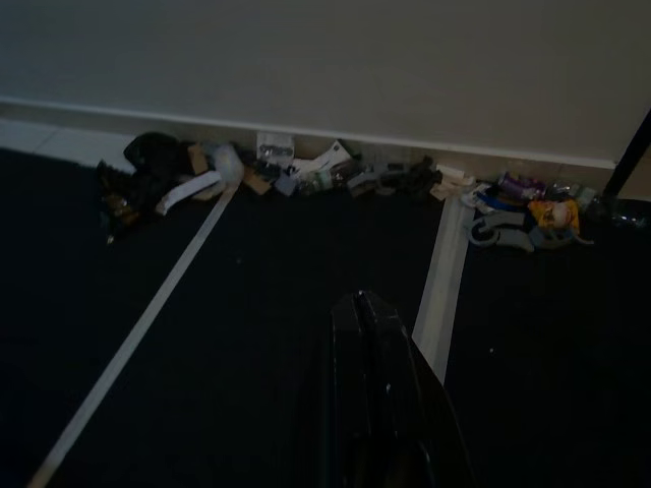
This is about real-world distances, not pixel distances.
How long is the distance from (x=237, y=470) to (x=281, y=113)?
0.535 meters

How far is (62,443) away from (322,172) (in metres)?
0.505

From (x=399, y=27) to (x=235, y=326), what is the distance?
1.469 ft

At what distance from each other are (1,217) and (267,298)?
56.0 cm

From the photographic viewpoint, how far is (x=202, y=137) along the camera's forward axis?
2.622 ft

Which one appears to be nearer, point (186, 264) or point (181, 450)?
point (181, 450)

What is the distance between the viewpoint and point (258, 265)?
61.4 centimetres

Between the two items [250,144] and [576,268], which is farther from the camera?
[250,144]

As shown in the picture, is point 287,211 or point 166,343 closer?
point 166,343

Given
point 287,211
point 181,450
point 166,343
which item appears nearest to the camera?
point 181,450

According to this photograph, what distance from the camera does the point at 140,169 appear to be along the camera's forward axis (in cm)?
72.9

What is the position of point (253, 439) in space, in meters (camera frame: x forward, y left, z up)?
(0.456, 0.083, -0.218)

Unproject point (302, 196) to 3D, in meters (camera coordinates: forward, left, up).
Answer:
(0.698, 0.044, 0.076)

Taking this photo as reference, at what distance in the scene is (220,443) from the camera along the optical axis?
457mm

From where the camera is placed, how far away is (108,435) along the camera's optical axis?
475 millimetres

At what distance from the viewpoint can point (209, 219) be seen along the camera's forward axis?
0.693 m

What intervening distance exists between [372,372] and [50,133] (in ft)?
3.469

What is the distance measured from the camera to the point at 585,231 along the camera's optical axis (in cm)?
58.4

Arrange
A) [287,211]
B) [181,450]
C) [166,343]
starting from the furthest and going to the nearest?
[287,211]
[166,343]
[181,450]

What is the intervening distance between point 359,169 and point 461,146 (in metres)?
0.165

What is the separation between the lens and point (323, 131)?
708mm

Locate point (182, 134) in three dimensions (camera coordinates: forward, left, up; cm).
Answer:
(81.0, 28.6, 21.0)

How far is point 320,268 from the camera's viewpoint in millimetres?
597
